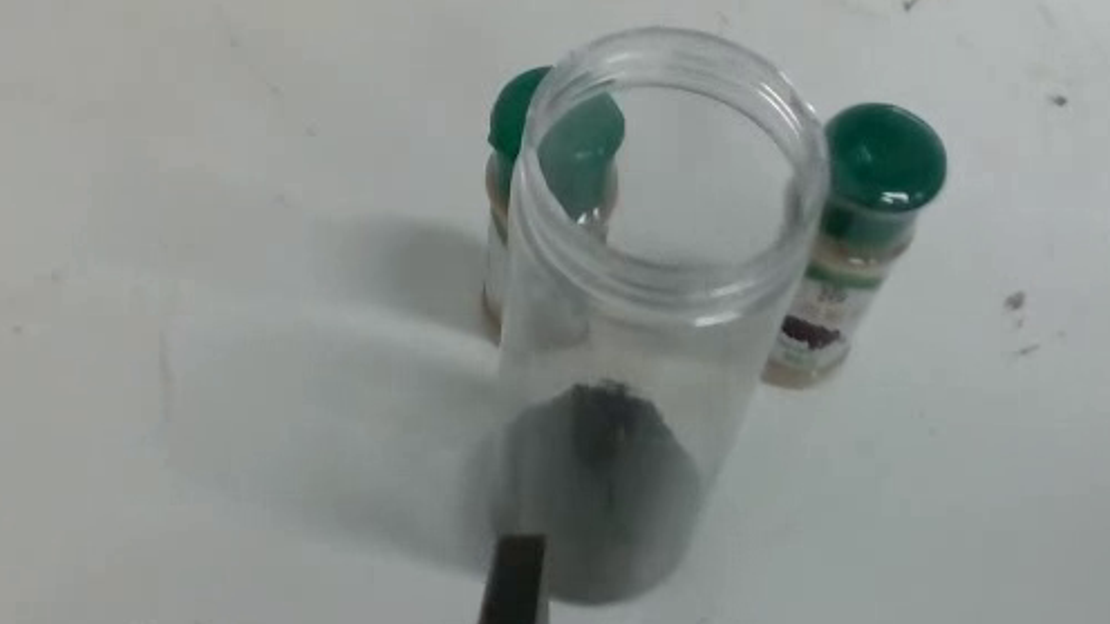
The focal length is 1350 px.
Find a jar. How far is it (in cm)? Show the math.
Location: (636, 343)
Endpoints: (509, 284), (767, 349)
Span in pixels = sqrt((767 - 509)^2 + (349 - 284)^2) = 266 px
True span: about 5.8 cm
Depth = focal length * true span / span in pixels = 1350 * 5.8 / 266 = 29.4 cm
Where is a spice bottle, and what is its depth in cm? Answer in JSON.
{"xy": [885, 153], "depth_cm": 37.3}
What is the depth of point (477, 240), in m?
0.467
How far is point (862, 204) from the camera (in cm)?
37.0
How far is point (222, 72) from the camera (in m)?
0.489
